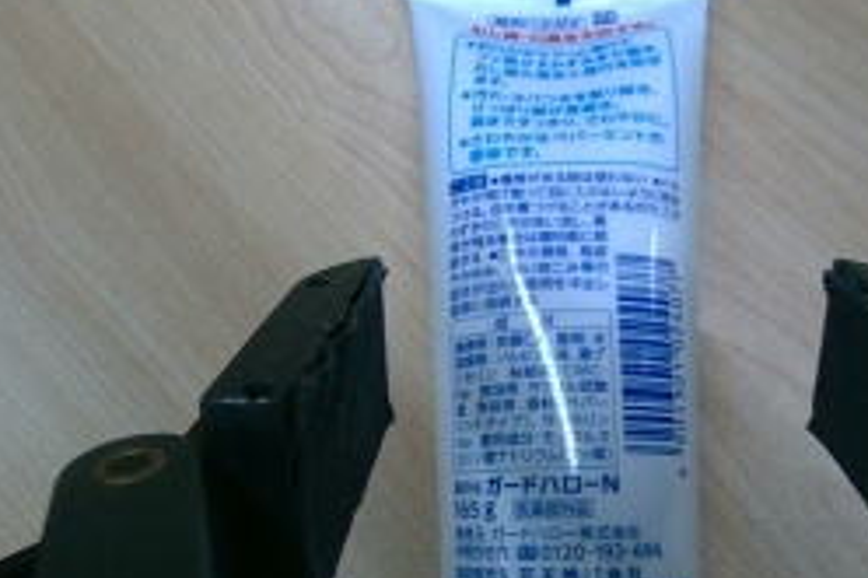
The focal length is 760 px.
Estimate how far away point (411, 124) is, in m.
0.157
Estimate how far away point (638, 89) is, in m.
0.137
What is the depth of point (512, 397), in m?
0.116
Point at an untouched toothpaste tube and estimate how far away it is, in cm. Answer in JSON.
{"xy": [558, 317], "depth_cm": 11.9}
